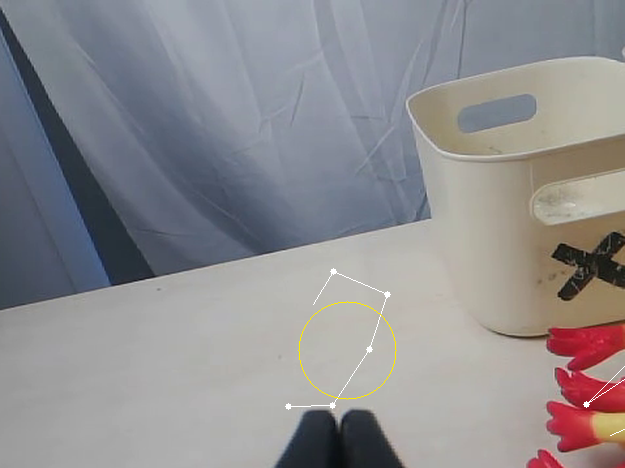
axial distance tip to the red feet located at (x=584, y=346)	7.7 in
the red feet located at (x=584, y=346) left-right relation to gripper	right
